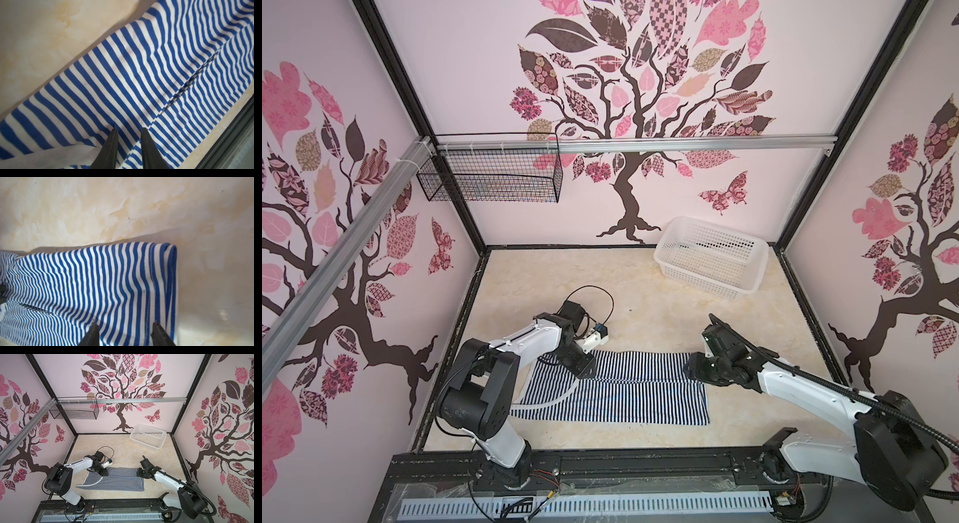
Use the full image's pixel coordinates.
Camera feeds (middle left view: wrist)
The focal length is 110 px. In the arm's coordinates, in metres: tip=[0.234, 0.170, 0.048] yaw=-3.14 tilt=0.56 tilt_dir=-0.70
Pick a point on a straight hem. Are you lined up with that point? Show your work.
Straight hem: at (170, 274)
Where the gripper would land: (133, 315)
Offset right in the image ≈ 0.033 m
Offset up in the image ≈ 0.043 m
Image right, in the arm's axes = (cos(yaw), sin(yaw)) = (cos(-3.14), sin(-3.14)) = (-1.000, -0.002)
Image up, in the arm's axes = (-sin(yaw), cos(yaw)) = (0.002, -1.000)
Move = offset right * image right + offset up * image up = 0.033 * (-1.000, -0.002) + 0.043 * (0.002, -1.000) = (-0.033, -0.043) m
Target = tip + move = (0.234, 0.170) + (-0.033, -0.043) = (0.201, 0.127) m
Length of the move = sqrt((-0.033)^2 + (-0.043)^2) = 0.054 m
Lined up (within 0.02 m)? 0.054 >= 0.02, so no
